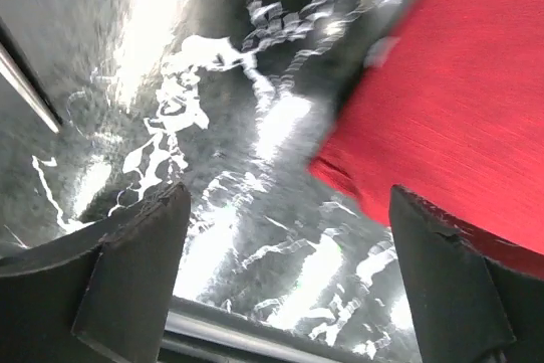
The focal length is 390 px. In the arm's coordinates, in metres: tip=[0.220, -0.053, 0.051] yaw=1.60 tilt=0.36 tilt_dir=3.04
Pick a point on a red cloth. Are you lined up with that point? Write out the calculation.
Red cloth: pixel (486, 114)
Going straight down, the gripper lands at: (288, 139)
Gap right in the image ≈ 0.093 m
Gap up in the image ≈ 0.014 m
Image right, in the arm's axes = (cos(yaw), sin(yaw)) = (cos(1.60), sin(1.60)) = (-0.029, 1.000)
Image up, in the arm's axes = (-sin(yaw), cos(yaw)) = (-1.000, -0.029)
Move = gap right · image right + gap up · image up = 0.093 · (-0.029, 1.000) + 0.014 · (-1.000, -0.029) = (-0.017, 0.093) m
New position = tip + move = (0.220, -0.053) + (-0.017, 0.093) = (0.203, 0.040) m
Distance to move = √((-0.017)² + 0.093²) = 0.095 m
Lined up (within 0.02 m)? 0.095 ≥ 0.02, so no
